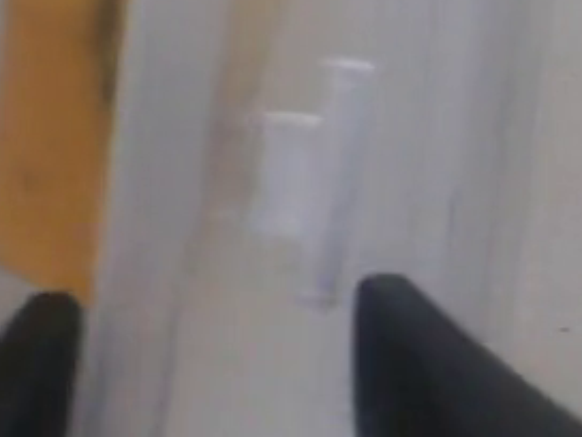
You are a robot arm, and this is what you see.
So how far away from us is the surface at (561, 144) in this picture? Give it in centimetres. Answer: The z-distance from the camera to the surface at (561, 144) is 29.9 centimetres.
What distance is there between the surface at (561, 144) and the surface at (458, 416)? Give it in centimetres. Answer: A string stretched from the surface at (561, 144) to the surface at (458, 416) would measure 21.7 centimetres.
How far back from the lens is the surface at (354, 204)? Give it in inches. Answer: The camera is separated from the surface at (354, 204) by 12.7 inches.
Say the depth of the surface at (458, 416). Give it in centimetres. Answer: The range from the camera to the surface at (458, 416) is 9.4 centimetres.
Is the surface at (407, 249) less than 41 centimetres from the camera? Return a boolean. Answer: True
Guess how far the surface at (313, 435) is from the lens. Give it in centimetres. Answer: The range from the camera to the surface at (313, 435) is 33.6 centimetres.
